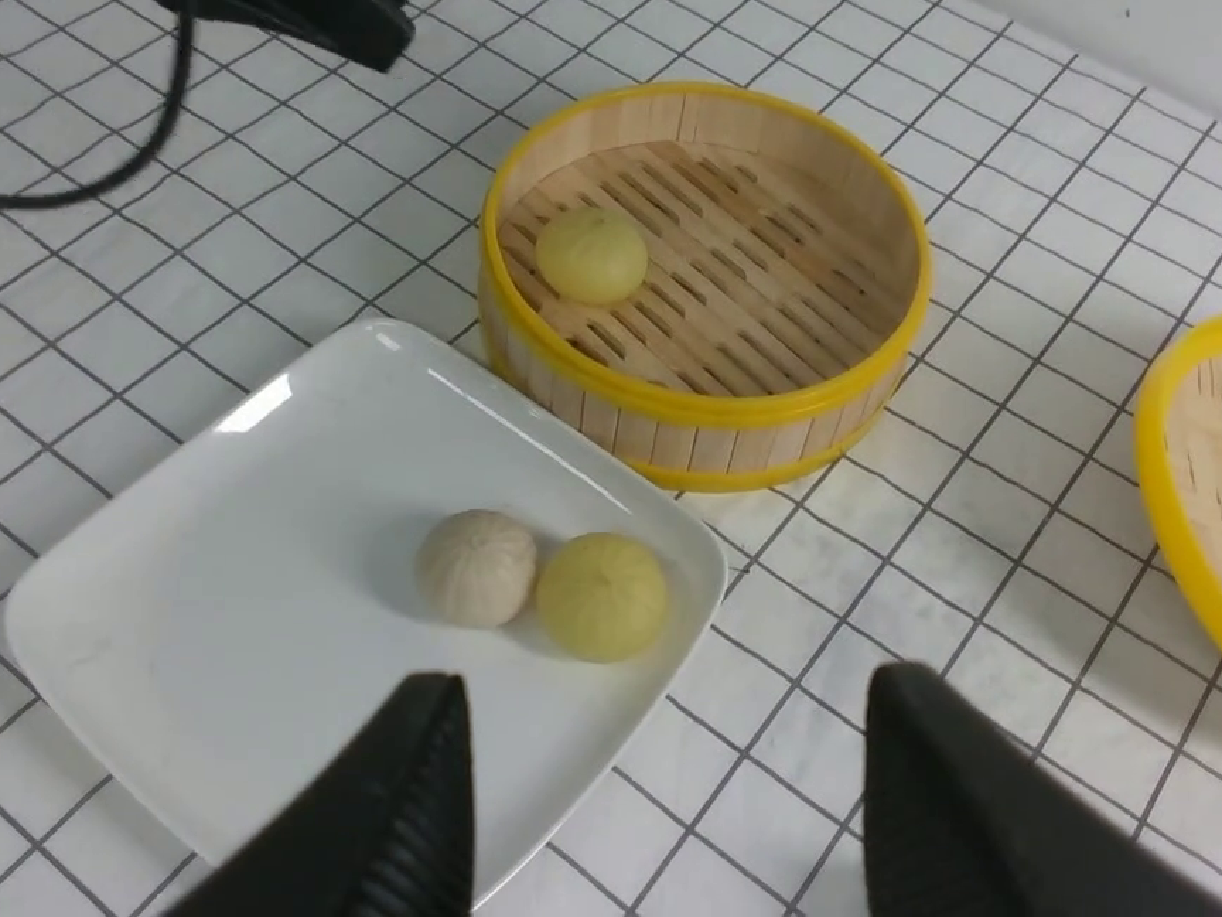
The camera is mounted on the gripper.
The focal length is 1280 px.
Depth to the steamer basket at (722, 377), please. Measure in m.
About 0.620 meters

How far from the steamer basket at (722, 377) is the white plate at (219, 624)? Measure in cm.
About 25.6 centimeters

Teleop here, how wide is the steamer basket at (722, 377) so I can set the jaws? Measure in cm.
About 22.6 centimeters

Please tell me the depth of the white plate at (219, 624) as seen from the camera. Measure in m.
About 0.549 meters

